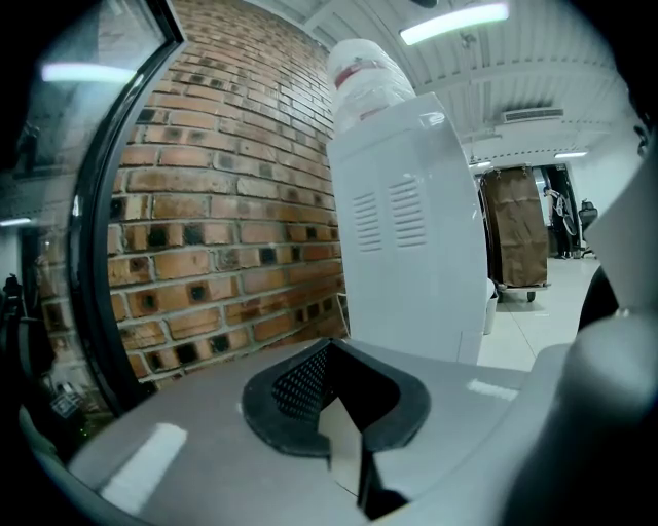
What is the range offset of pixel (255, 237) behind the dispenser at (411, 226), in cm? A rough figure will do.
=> 11 centimetres
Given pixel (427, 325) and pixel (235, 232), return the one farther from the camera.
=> pixel (235, 232)
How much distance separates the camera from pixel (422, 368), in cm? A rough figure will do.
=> 22 centimetres
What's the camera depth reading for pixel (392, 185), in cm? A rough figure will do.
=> 26 centimetres
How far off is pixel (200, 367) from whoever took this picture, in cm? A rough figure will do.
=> 24 centimetres
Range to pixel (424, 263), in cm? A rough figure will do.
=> 24 centimetres
